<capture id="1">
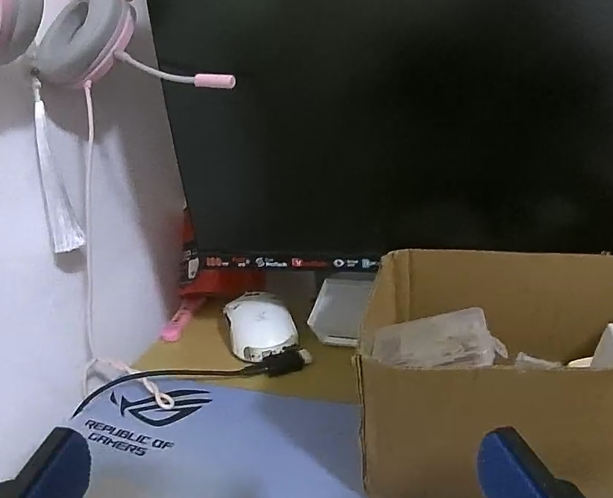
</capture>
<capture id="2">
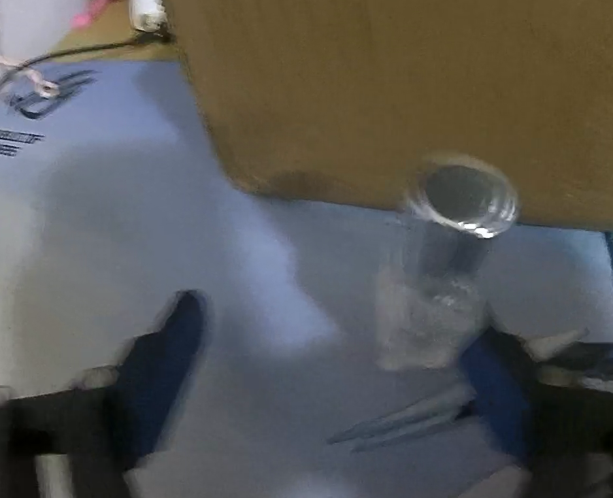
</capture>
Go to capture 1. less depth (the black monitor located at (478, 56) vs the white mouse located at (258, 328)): the black monitor
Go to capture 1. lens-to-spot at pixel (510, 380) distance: 0.19 m
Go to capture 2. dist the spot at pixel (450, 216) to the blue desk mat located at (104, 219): 0.16 m
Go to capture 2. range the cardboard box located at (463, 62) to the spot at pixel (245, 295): 0.10 m
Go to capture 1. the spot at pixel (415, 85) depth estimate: 0.29 m
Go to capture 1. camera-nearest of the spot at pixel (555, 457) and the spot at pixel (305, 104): the spot at pixel (555, 457)
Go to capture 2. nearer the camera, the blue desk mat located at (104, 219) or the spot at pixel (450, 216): the spot at pixel (450, 216)
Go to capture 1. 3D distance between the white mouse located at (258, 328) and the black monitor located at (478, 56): 0.30 m
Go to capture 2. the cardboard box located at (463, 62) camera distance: 0.08 m
